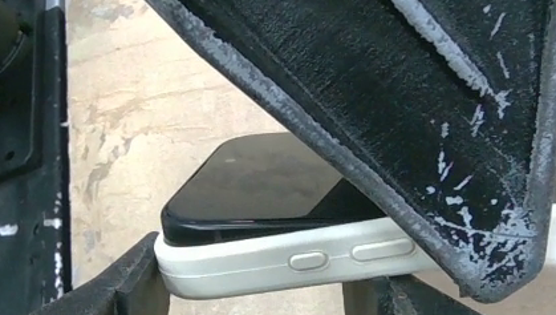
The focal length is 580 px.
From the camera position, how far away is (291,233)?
0.110 meters

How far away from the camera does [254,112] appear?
0.970ft

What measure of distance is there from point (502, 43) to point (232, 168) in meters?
0.080

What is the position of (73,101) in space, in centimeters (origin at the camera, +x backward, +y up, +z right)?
(-34.7, 3.4, -12.4)

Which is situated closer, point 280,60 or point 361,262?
point 280,60

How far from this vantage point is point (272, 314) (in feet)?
0.788

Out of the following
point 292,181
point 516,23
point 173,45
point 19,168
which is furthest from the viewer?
point 173,45

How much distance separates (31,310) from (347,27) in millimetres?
253

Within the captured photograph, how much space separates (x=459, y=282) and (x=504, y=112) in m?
0.029

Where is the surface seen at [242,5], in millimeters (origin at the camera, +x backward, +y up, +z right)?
(-82, 21, -5)

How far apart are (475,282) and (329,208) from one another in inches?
1.25

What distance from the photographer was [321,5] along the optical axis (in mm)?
82

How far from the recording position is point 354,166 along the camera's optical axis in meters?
0.087

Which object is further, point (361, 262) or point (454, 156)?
point (361, 262)

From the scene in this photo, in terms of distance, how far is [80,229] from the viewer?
0.975 ft

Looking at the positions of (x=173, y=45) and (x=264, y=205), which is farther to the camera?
(x=173, y=45)

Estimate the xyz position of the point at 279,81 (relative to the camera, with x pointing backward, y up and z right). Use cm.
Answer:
(-8.2, 1.1, 0.0)

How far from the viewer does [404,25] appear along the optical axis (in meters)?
0.082

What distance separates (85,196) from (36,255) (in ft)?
0.130

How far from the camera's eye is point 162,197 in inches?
11.41

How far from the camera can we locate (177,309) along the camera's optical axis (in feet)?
0.841

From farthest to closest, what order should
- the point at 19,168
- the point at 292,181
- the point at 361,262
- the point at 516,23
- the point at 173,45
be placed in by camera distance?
1. the point at 173,45
2. the point at 19,168
3. the point at 292,181
4. the point at 361,262
5. the point at 516,23
